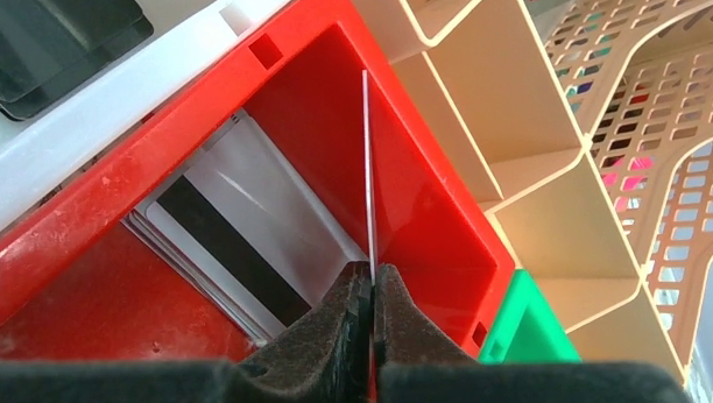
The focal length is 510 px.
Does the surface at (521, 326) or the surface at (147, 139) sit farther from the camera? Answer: the surface at (521, 326)
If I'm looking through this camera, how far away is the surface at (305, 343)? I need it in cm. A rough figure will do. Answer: 9 cm
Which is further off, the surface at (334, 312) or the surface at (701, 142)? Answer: the surface at (701, 142)
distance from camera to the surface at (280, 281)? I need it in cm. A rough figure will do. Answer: 20 cm
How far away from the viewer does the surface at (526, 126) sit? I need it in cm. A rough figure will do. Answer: 22 cm
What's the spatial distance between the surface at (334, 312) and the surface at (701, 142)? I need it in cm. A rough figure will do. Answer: 29 cm
